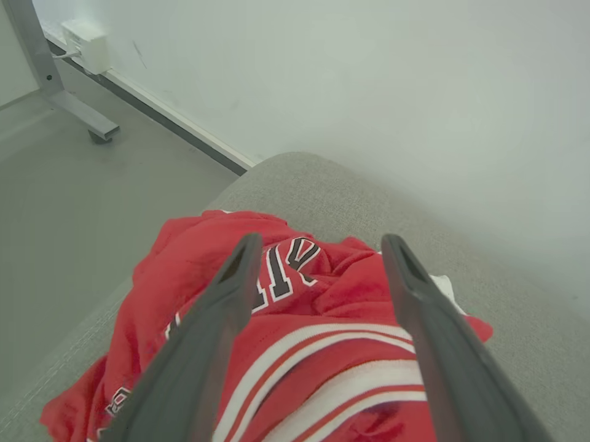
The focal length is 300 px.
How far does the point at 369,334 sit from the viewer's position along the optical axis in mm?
146

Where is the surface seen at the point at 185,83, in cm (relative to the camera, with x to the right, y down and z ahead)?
(-21.0, -26.4, 58.2)

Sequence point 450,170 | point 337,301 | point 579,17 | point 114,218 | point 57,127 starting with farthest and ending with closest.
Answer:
point 57,127 > point 114,218 > point 450,170 > point 579,17 > point 337,301

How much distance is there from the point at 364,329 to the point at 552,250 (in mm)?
497

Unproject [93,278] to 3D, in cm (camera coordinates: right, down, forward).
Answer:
(-35.3, 10.1, 52.2)

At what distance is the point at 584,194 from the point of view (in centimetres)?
38.5

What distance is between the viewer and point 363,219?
341 mm

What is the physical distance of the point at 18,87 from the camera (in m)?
0.586

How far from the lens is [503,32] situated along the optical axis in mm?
325

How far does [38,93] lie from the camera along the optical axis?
62.7 cm

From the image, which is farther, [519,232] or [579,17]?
[519,232]

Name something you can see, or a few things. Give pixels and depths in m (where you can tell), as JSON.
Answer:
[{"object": "garment", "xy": [323, 306]}, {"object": "floor", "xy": [40, 203], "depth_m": 0.579}]

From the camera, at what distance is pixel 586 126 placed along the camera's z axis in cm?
33.9

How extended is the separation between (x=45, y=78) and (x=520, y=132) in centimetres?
86.7

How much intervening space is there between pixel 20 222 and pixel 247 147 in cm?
44.2

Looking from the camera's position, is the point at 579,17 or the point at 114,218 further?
the point at 114,218

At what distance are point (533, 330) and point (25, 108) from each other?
41.25 inches

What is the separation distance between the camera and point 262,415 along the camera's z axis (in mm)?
129
